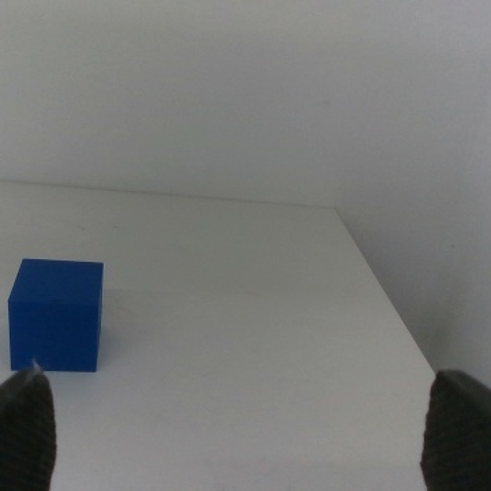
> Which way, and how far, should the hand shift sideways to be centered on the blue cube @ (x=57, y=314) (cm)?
left 9.6
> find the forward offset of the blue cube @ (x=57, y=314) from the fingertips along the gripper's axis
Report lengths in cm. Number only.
22.5
